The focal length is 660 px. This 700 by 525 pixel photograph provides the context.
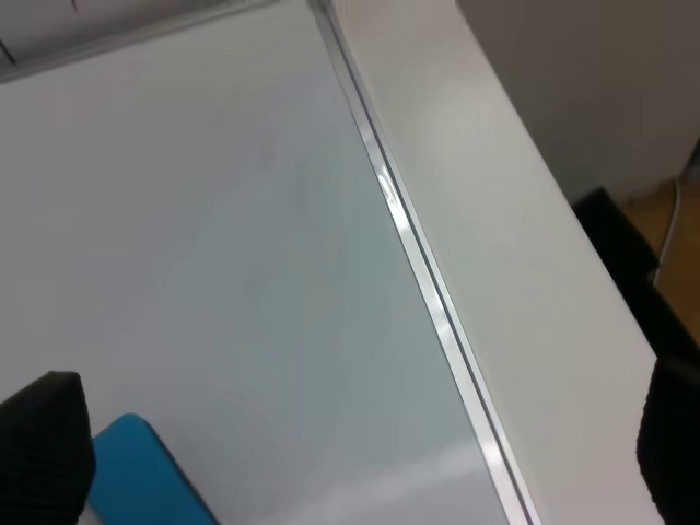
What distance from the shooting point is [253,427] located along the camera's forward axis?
424 mm

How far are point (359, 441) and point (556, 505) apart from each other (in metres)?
0.119

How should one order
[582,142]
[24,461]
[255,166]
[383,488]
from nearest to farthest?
[24,461] → [383,488] → [255,166] → [582,142]

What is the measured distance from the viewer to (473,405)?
414 millimetres

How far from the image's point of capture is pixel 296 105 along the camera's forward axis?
57.1 cm

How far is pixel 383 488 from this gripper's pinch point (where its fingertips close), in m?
0.292

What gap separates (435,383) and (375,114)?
0.242 meters

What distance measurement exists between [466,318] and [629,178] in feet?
2.091

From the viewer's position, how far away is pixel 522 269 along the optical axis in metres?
0.459

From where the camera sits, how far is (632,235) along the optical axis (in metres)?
0.967

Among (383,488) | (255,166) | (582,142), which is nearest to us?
(383,488)

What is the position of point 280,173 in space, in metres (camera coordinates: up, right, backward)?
(0.076, -0.054, -0.534)

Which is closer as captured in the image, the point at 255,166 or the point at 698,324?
the point at 255,166

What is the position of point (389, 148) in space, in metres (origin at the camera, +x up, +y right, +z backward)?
(0.096, 0.034, -0.532)

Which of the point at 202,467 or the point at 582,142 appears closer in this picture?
the point at 202,467

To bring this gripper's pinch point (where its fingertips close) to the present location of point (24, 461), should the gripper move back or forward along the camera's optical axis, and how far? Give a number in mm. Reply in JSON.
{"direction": "back", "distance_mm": 23}

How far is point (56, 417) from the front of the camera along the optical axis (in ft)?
0.346

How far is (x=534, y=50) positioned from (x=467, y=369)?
0.419m

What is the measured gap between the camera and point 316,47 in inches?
23.83

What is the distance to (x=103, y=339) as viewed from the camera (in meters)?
0.473

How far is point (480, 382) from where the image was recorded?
0.421 metres

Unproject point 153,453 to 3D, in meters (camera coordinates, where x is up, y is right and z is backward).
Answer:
(-0.115, -0.120, -0.411)

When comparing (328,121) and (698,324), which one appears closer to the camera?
(328,121)

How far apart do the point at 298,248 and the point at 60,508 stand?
1.276ft

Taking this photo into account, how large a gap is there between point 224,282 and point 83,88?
0.270 m

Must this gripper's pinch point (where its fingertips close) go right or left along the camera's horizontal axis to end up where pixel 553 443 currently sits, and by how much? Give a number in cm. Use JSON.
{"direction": "right", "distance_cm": 11.8}

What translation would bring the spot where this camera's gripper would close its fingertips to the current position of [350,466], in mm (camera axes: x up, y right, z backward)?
(-91, -3, -283)
